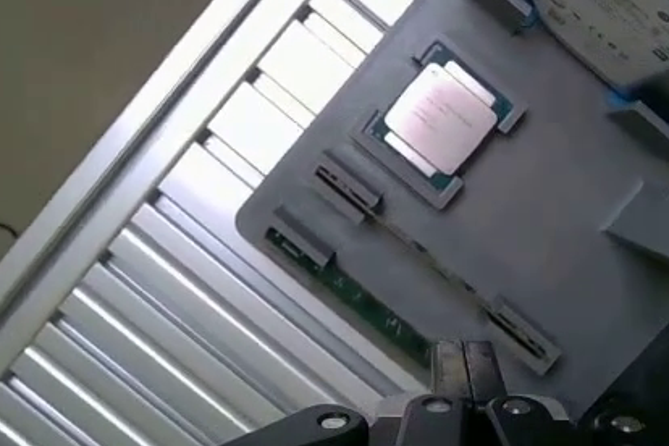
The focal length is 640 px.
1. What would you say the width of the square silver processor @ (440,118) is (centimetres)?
Probably around 4.2 centimetres.
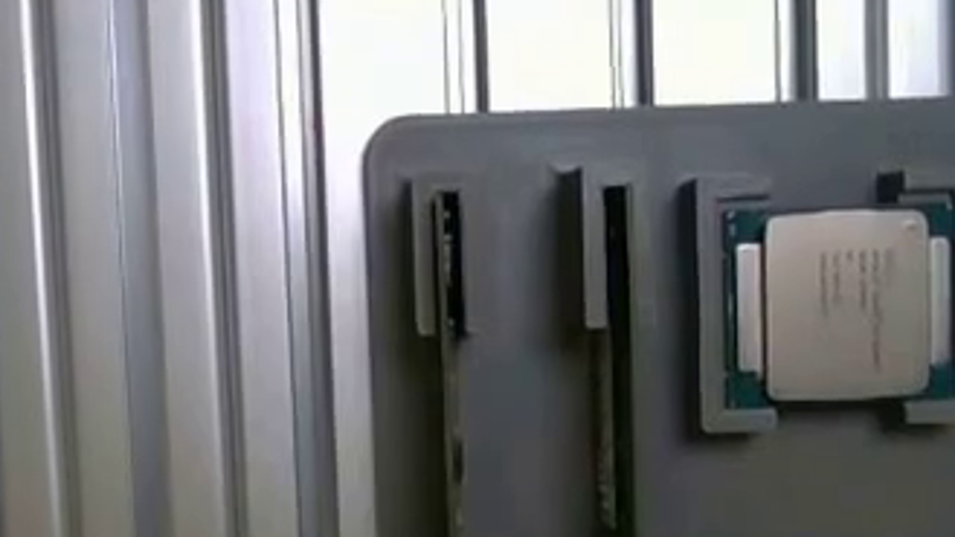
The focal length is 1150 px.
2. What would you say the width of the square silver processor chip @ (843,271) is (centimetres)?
Probably around 3.8 centimetres.
